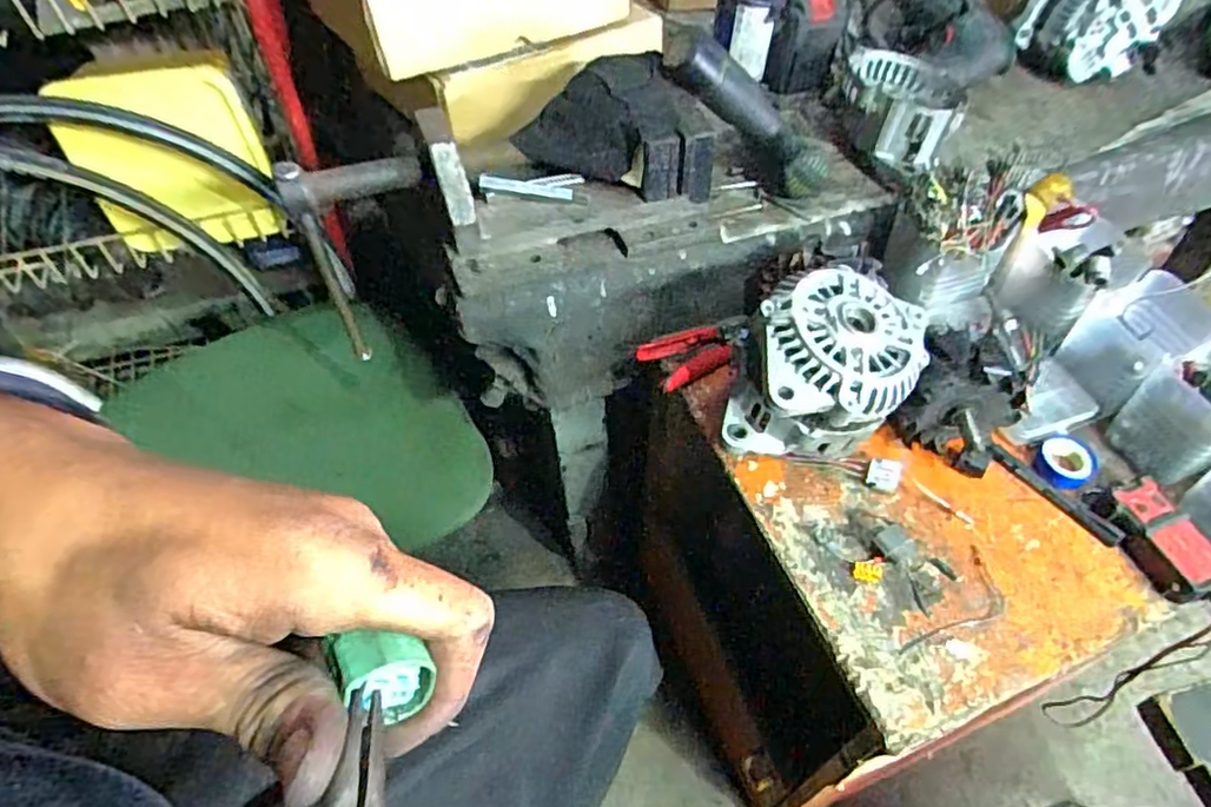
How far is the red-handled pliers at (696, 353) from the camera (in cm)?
70.0
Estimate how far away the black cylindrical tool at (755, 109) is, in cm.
68.4
